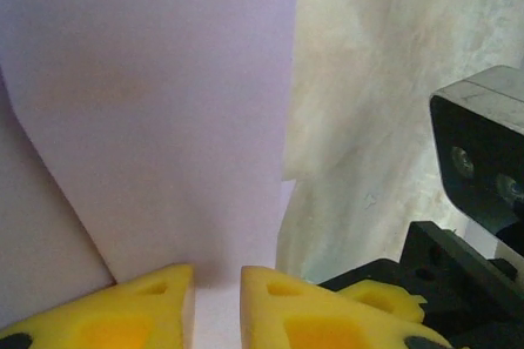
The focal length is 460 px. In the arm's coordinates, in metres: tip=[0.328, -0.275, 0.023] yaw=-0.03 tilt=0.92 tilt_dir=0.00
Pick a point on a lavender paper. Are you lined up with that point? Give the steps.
Lavender paper: pixel (150, 45)
Going straight down, the gripper lands at: (205, 281)
Error right in the image ≈ -0.008 m
Error up in the image ≈ 0.051 m
Image right, in the arm's axes = (cos(yaw), sin(yaw)) = (cos(-0.03), sin(-0.03)) = (1.000, -0.030)
Image up, in the arm's axes = (-sin(yaw), cos(yaw)) = (0.030, 1.000)
Move = error right × image right + error up × image up = -0.008 × (1.000, -0.030) + 0.051 × (0.030, 1.000) = (-0.006, 0.051) m
Goal = tip + move = (0.328, -0.275) + (-0.006, 0.051) = (0.322, -0.224) m
Length of the move = √((-0.006)² + 0.051²) = 0.051 m
Lined up (within 0.02 m)? 0.051 ≥ 0.02, so no
